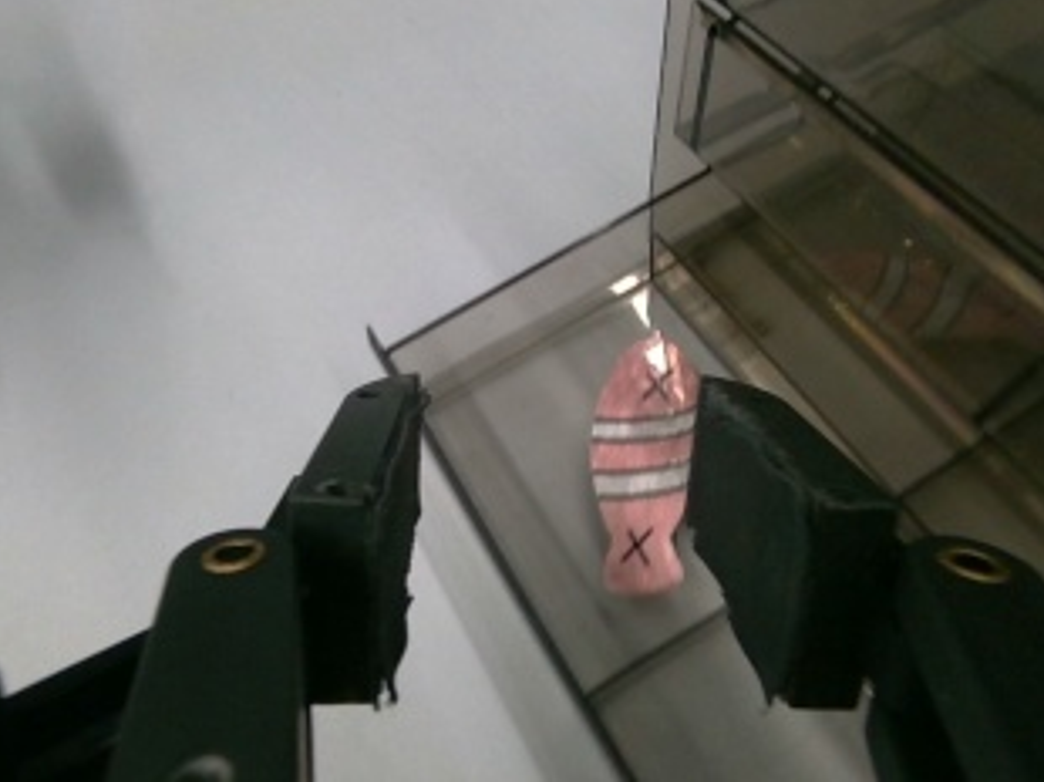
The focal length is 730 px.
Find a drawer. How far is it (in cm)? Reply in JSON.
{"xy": [513, 392], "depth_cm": 16.7}
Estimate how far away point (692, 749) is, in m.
0.129
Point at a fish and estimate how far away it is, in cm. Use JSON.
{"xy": [641, 463], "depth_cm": 14.9}
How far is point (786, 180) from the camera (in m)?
0.127
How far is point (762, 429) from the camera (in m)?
0.081
